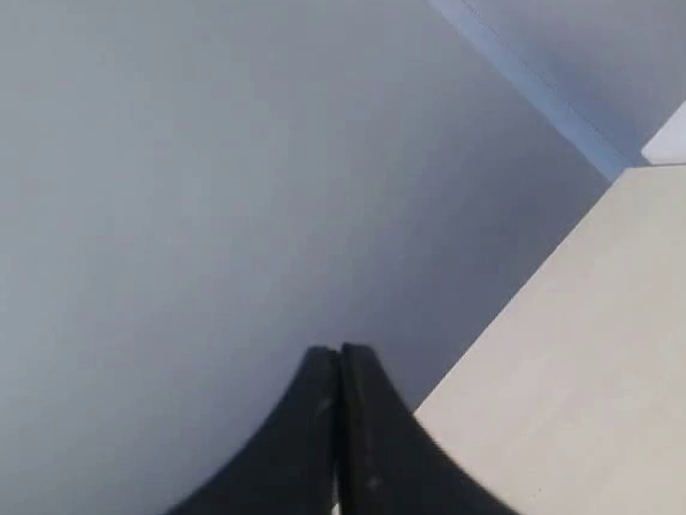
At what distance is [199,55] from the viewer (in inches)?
30.14

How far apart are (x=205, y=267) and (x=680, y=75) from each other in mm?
645

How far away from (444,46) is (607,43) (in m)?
0.221

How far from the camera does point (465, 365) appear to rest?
2.184ft

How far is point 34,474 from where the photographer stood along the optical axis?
0.779 meters

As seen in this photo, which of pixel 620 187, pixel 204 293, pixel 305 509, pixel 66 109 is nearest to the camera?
pixel 305 509

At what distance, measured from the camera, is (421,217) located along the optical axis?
0.874 metres

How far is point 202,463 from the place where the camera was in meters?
0.848

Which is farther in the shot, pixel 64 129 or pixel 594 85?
pixel 594 85

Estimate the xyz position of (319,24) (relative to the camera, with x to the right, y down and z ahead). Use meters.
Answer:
(-0.032, -0.320, 0.801)

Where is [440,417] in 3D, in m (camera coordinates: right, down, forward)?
(0.103, 0.168, 0.633)

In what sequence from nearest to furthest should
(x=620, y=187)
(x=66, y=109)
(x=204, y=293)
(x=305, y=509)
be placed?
(x=305, y=509) < (x=620, y=187) < (x=66, y=109) < (x=204, y=293)

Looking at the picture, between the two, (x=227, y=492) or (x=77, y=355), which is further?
(x=77, y=355)

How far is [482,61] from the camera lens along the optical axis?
87.1cm

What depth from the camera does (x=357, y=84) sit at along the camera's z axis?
0.826m

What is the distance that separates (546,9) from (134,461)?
0.804m

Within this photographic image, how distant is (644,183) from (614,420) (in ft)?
0.996

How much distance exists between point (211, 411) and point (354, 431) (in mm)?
797

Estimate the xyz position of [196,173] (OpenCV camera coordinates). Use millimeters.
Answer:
(-195, -112, 783)

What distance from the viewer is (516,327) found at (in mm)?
634

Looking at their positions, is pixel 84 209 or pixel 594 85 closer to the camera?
pixel 84 209

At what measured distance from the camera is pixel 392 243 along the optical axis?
34.19 inches

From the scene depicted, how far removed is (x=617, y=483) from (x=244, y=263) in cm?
54.4
